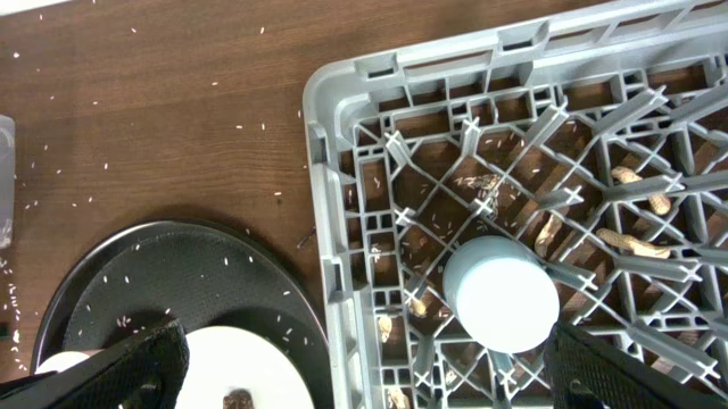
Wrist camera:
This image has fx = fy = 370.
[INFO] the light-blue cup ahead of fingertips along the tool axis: 0.100 metres.
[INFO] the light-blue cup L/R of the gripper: Right.
